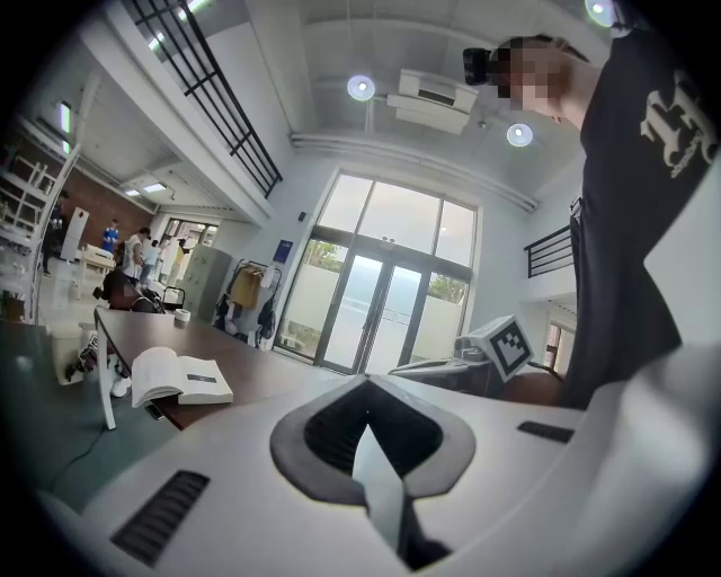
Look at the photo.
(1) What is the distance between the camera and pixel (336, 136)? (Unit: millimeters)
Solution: 3134
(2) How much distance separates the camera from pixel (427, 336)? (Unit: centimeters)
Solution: 312.4
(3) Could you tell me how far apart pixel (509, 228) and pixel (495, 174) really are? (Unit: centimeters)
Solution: 136.8
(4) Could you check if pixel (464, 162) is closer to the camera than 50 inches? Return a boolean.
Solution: False
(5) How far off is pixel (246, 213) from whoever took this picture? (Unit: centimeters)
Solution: 271.9
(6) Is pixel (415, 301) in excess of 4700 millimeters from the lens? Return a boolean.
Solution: False
